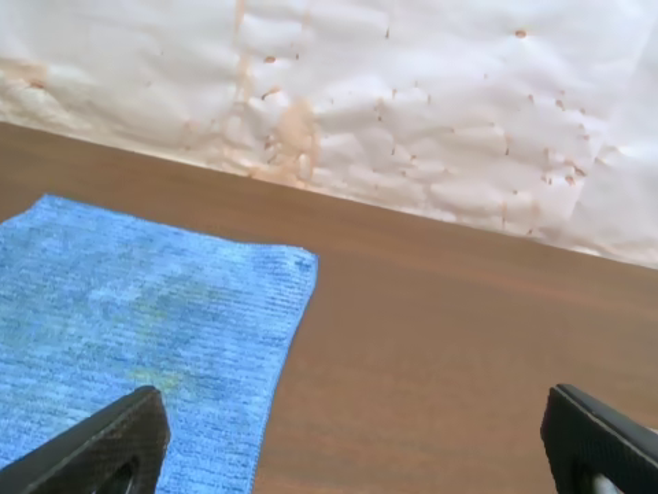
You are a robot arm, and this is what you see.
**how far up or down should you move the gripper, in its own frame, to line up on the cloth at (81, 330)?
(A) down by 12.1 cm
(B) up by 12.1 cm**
(A) down by 12.1 cm

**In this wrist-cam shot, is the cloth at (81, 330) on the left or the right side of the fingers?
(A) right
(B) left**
(B) left

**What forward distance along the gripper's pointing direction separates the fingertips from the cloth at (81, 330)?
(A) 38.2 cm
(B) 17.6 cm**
(B) 17.6 cm

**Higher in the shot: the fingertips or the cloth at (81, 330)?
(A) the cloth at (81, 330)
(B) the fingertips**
(A) the cloth at (81, 330)

